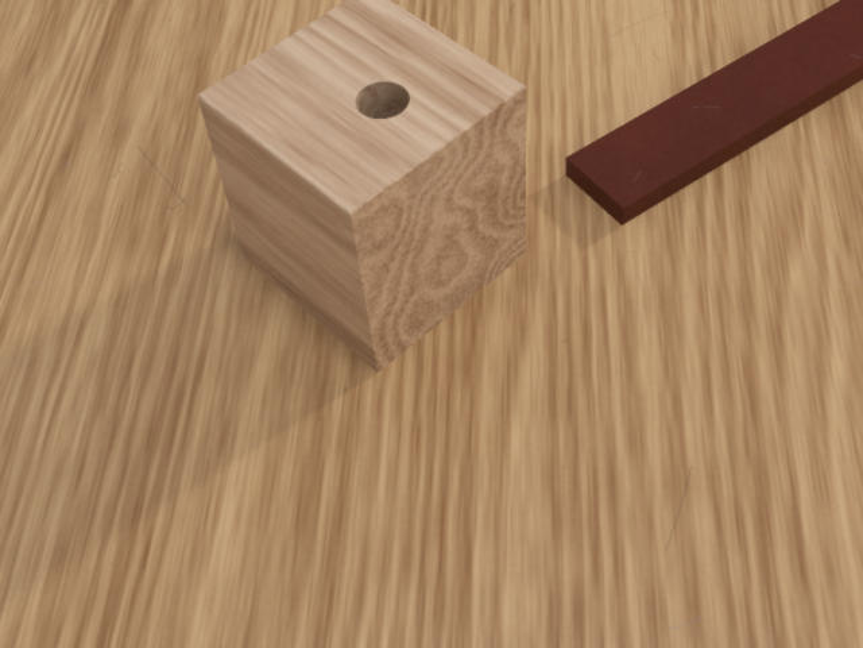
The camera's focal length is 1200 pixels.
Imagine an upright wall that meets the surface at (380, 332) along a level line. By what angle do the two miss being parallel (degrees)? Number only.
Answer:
0
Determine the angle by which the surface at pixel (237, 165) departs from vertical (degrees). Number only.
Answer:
0
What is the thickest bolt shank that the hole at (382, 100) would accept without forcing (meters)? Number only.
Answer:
0.016
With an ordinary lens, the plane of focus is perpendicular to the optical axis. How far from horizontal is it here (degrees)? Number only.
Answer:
37
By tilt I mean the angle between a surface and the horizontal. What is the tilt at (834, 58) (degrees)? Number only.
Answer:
0
